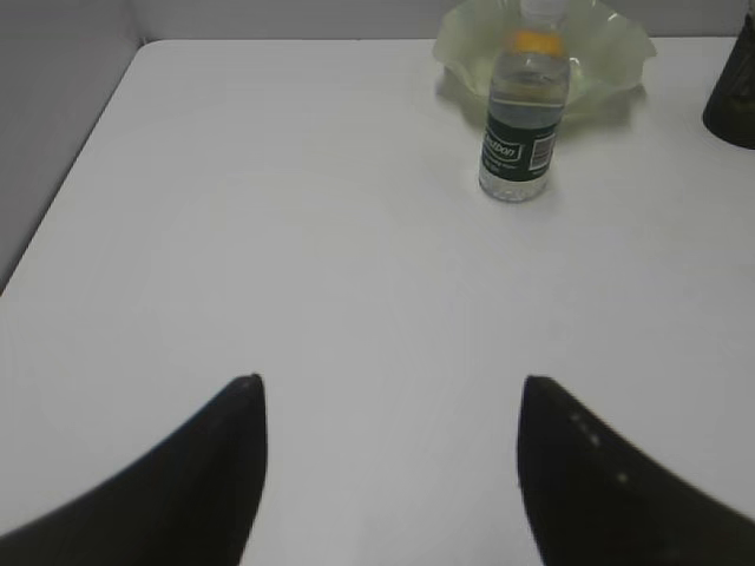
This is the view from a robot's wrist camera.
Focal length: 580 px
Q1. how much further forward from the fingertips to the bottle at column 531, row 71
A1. 34.1 centimeters

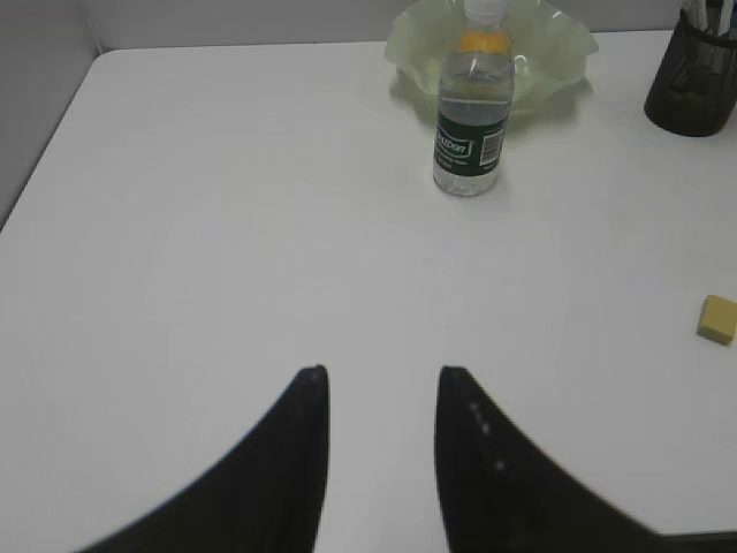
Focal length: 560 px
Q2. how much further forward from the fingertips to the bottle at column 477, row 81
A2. 34.4 centimeters

